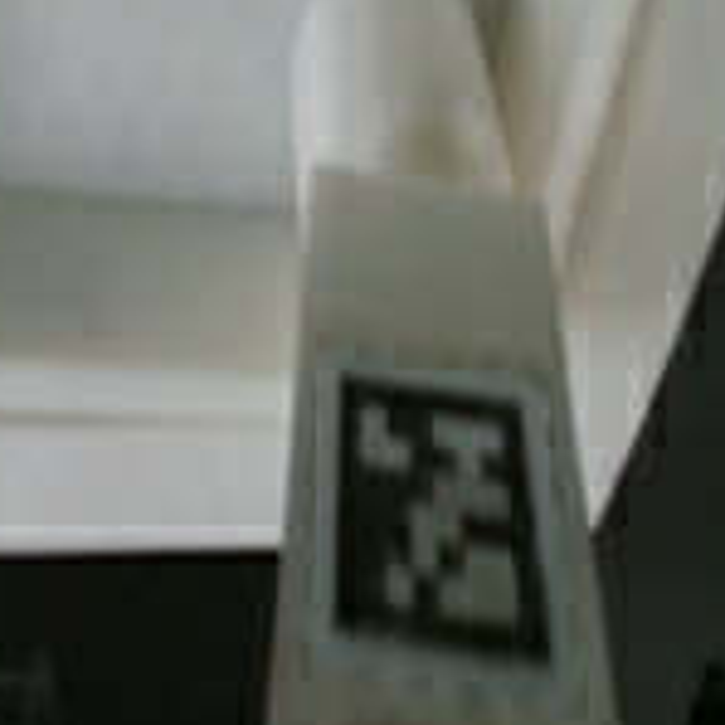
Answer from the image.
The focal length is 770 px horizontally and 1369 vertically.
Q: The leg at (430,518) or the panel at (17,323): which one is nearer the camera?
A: the leg
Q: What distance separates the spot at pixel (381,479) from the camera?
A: 8.0 centimeters
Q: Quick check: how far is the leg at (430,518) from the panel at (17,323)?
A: 7.9 centimeters
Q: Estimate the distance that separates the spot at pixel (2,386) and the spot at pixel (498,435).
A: 8.3 centimeters
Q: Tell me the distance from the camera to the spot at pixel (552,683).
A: 7.3 centimeters
